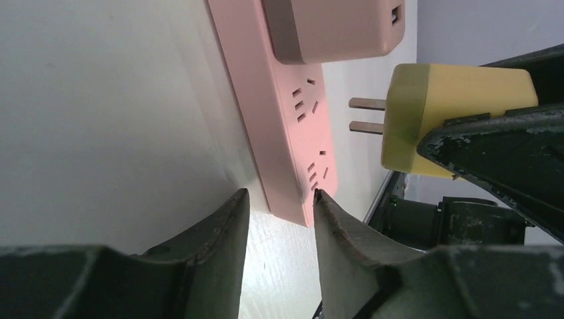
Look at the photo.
Question: From the camera's perspective, does the adapter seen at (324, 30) sit right or left of the hand?
Answer: right

Question: Hey, in this wrist-cam shot, is the pink power strip down or up from the adapter?
Answer: down

Question: In the camera view, which way is the pink power strip from the yellow plug: left or right?
Answer: left

Question: From the yellow plug, is the adapter down or up in the frame?
Answer: up

Question: If the gripper were moved 9 mm forward, would its fingertips stop short of the pink power strip? (yes/no)
Answer: yes

